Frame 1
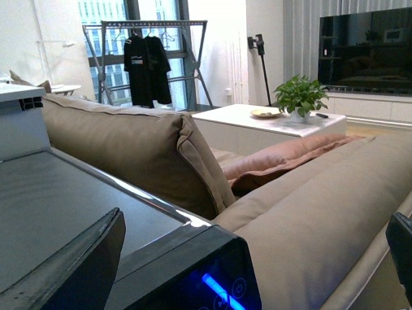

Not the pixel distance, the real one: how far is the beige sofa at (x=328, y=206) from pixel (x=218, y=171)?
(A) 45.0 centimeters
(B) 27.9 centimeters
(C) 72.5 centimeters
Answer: B
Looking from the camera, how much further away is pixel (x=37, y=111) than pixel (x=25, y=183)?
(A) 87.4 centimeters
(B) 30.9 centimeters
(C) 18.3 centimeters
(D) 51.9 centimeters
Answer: C
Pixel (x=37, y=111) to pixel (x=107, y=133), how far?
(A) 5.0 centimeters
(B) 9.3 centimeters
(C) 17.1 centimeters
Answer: C
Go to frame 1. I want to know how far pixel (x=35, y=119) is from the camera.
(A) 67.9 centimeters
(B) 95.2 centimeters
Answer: A
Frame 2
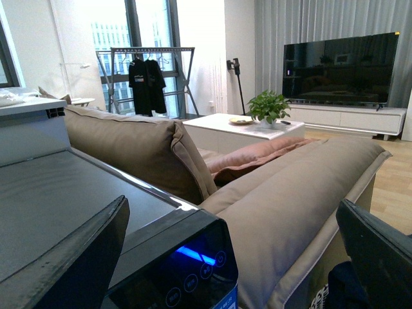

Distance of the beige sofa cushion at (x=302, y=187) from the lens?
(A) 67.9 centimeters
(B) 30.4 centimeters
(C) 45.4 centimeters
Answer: A
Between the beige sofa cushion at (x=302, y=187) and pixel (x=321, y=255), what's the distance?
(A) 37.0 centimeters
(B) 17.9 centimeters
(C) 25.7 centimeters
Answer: B
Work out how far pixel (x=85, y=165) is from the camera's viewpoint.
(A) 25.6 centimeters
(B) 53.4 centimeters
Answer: B
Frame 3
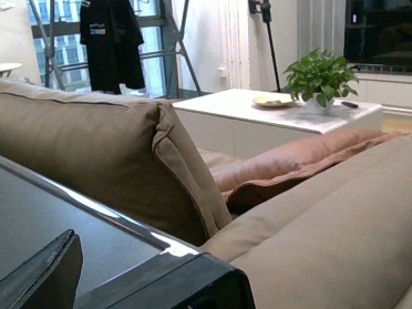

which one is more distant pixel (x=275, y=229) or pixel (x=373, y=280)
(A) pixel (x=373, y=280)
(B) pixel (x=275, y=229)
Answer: B
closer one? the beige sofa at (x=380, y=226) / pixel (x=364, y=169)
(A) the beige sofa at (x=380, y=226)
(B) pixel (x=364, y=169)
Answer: A
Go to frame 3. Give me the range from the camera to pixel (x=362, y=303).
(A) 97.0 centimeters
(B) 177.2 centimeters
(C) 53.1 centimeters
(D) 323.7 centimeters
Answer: C
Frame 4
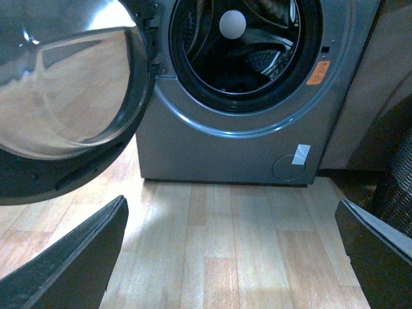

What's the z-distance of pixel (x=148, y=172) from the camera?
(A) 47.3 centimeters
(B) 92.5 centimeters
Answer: B
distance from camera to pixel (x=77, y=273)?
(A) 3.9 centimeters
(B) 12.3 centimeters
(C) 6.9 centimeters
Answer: C
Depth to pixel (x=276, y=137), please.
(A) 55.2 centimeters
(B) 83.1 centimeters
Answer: B
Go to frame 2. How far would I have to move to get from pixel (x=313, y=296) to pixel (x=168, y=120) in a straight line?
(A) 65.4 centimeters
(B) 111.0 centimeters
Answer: A
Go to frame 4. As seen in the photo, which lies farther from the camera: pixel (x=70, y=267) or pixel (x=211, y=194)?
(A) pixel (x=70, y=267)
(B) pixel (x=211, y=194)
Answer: B
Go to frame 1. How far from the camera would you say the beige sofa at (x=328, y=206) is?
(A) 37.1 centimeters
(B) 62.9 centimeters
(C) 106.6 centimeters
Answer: B
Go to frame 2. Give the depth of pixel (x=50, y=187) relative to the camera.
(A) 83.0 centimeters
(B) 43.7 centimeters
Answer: B
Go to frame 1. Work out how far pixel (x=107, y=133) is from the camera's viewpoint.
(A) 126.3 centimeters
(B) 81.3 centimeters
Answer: B
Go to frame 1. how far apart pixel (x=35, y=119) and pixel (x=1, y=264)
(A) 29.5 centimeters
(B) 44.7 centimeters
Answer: B
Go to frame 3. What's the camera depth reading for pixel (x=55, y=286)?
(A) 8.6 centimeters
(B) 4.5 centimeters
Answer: A
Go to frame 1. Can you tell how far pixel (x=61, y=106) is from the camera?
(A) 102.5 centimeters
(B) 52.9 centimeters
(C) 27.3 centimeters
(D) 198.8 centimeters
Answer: A
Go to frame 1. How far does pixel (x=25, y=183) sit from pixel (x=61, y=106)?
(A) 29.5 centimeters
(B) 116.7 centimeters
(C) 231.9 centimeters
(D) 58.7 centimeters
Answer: D
